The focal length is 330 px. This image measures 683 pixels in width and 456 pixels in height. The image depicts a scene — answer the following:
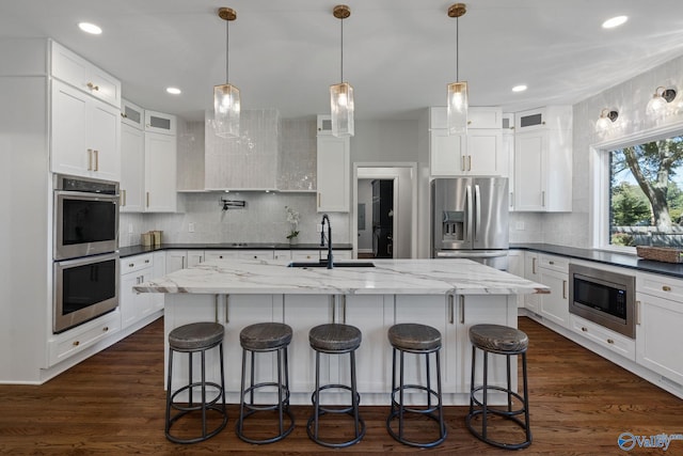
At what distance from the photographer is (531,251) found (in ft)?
13.3

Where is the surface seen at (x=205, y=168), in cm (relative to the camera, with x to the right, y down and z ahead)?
(-183, -81, 446)

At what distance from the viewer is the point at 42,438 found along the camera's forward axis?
77.0 inches

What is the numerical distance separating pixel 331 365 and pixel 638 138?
366cm

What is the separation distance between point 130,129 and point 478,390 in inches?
177

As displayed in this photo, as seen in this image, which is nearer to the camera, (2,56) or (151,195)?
(2,56)

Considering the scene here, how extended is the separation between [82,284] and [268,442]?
85.9 inches

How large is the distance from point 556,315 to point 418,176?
7.79 feet

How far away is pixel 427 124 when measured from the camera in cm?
427

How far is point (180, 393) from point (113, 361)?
120 centimetres

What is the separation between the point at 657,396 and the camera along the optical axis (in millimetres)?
2416

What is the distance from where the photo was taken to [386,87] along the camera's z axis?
3564 millimetres

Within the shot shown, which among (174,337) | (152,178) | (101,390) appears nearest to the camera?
(174,337)

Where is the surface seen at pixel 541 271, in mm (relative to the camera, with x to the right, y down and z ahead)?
(2370, 518, 3922)

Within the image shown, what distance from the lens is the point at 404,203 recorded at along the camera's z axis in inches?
238

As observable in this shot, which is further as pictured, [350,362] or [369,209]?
[369,209]

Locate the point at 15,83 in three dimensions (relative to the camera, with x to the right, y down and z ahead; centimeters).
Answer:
(-252, -111, 256)

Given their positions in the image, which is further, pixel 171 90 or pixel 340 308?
pixel 171 90

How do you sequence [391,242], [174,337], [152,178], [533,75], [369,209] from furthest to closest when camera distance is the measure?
1. [369,209]
2. [391,242]
3. [152,178]
4. [533,75]
5. [174,337]

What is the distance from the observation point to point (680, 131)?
114 inches

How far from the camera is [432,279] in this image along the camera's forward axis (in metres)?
2.12

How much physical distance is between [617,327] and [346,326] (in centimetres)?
250

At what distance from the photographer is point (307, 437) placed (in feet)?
6.41
